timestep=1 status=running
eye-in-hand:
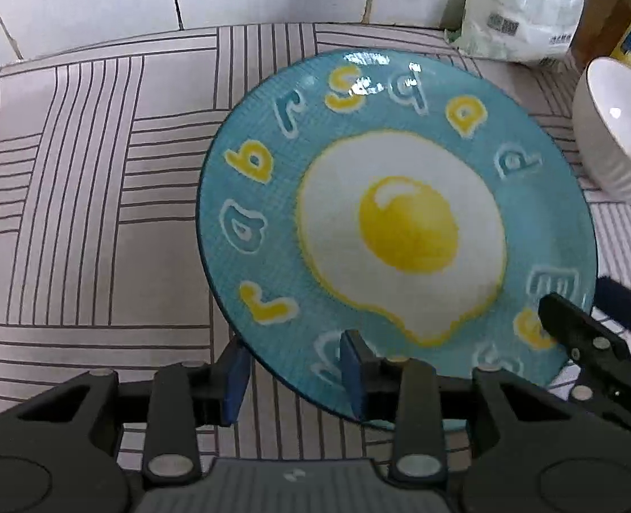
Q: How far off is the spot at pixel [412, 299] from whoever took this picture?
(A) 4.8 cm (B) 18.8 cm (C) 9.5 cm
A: B
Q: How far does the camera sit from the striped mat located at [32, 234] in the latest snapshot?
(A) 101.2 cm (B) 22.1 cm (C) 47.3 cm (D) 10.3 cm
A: B
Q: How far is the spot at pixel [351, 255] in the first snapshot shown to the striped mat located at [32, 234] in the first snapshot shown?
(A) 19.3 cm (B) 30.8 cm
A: A
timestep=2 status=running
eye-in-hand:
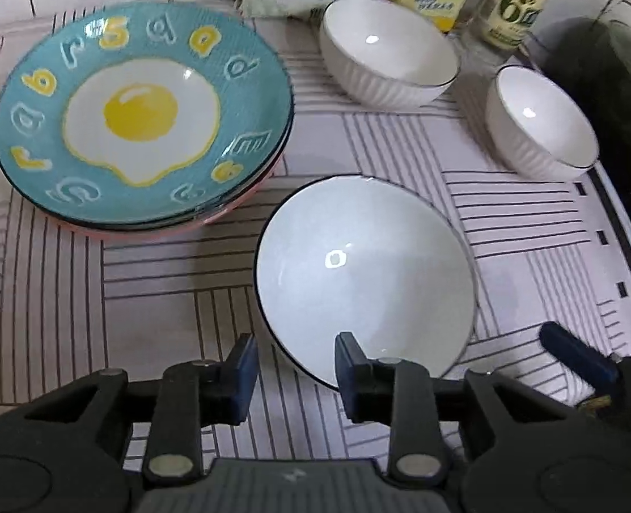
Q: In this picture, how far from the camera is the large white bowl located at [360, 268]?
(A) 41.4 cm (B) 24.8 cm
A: B
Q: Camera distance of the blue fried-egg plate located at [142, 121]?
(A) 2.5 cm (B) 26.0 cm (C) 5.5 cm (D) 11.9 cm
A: B
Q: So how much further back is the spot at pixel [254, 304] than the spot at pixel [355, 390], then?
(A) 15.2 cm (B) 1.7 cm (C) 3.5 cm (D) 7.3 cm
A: A
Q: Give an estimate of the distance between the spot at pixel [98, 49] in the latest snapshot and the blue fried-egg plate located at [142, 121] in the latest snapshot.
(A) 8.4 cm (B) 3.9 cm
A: A
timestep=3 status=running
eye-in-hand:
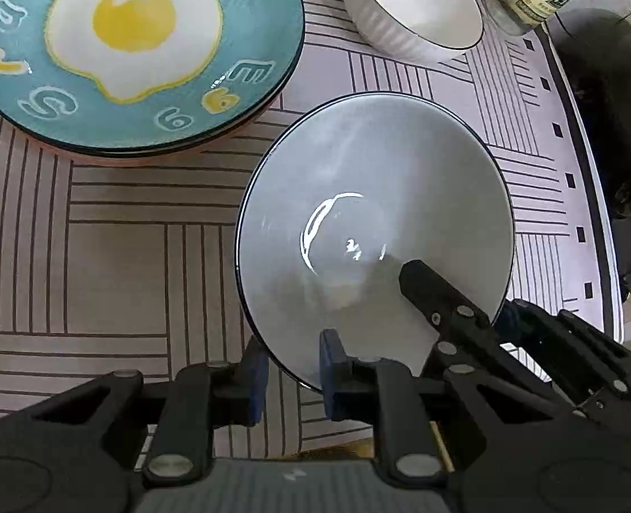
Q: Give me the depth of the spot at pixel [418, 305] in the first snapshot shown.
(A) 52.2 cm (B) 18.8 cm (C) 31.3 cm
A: B
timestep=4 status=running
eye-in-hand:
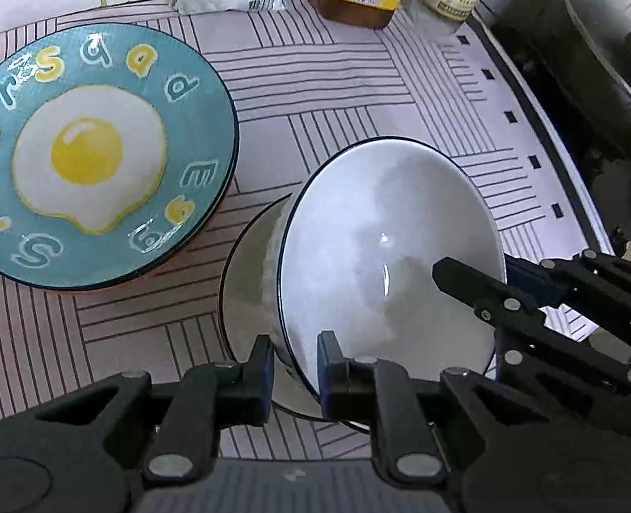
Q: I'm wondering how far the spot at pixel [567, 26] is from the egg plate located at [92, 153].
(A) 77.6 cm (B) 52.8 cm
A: B
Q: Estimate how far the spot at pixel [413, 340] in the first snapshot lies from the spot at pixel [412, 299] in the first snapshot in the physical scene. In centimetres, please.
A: 1.9 cm
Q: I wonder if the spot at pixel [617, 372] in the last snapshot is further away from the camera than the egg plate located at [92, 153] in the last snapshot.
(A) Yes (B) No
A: B
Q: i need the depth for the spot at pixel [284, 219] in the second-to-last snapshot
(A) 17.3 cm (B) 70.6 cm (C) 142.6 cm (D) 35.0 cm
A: A
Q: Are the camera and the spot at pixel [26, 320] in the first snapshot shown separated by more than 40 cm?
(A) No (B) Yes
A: A
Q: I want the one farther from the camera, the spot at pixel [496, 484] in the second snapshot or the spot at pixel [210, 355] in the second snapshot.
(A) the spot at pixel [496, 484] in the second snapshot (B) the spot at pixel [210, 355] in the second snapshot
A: B
